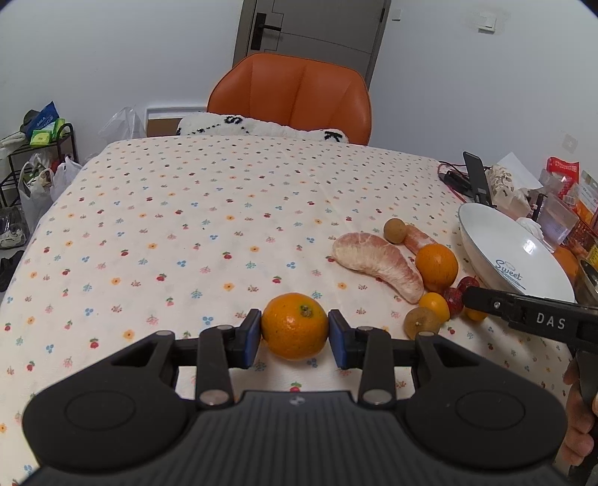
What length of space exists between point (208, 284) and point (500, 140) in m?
1.143

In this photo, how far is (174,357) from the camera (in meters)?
0.089

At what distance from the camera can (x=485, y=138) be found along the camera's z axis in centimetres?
86.9

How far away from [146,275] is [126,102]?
1.618 meters

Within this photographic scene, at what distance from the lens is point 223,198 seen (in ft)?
0.947

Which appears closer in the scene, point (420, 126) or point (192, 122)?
point (192, 122)

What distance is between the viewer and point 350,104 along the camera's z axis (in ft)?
2.270

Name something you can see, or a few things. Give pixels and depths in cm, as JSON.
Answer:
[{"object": "orange chair", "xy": [295, 97], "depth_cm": 75.3}, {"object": "mandarin", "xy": [294, 331], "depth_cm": 13.3}]

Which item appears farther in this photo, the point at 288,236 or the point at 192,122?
the point at 192,122

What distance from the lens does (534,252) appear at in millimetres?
301

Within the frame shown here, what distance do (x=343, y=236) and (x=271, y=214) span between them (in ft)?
0.260

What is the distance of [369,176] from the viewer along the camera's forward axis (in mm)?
413

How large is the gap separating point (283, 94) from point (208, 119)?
238 millimetres

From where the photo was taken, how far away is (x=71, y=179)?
39.02 inches

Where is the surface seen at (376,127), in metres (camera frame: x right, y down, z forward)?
(0.500, -0.764, 1.577)

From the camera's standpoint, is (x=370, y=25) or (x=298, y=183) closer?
(x=298, y=183)

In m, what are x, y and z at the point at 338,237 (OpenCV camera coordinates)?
(0.042, -0.012, 0.272)

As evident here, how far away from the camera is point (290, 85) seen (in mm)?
734
